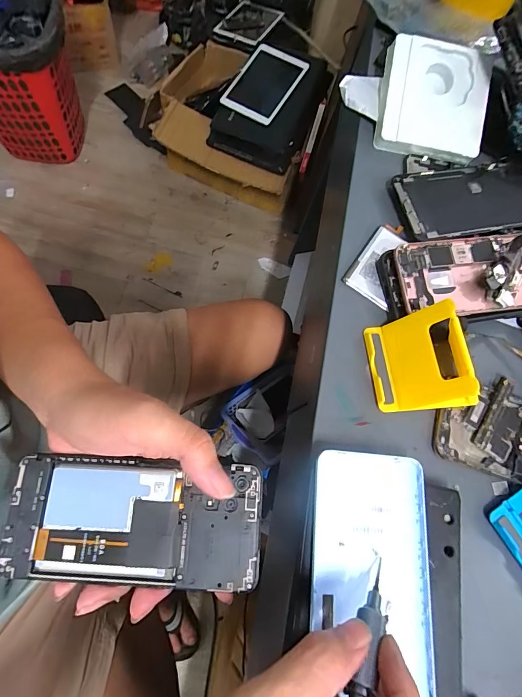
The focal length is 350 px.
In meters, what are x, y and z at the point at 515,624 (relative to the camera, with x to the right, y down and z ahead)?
(0.178, 0.193, 0.241)

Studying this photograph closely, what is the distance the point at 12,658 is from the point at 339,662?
39.7cm

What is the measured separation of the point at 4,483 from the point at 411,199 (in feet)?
1.34

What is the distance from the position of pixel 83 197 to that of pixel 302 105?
73.1 centimetres

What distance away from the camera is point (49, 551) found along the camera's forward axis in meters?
0.21

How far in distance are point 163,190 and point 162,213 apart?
0.08 m

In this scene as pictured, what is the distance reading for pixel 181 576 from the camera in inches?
8.19

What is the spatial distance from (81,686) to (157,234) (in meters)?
1.03

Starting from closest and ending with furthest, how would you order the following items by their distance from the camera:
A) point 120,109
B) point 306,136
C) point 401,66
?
point 401,66 < point 306,136 < point 120,109

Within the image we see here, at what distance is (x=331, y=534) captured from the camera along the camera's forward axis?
227 millimetres

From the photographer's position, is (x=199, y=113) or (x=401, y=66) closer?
(x=401, y=66)

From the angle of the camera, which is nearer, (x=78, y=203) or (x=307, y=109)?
(x=307, y=109)

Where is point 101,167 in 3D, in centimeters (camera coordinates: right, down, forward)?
(-53.2, -60.2, 115.3)

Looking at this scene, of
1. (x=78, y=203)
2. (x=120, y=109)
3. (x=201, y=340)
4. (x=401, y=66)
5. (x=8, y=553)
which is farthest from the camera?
(x=120, y=109)

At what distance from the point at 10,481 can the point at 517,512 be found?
1.238 ft

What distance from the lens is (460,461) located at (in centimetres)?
26.6

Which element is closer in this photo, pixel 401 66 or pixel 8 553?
pixel 8 553

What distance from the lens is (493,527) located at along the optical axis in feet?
0.83

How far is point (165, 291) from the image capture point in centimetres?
106.9

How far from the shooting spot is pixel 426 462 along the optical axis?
27.0 centimetres

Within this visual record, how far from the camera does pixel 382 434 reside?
27.0 centimetres

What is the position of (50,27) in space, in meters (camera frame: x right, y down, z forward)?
(-0.508, -0.776, 0.836)

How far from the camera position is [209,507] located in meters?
0.22
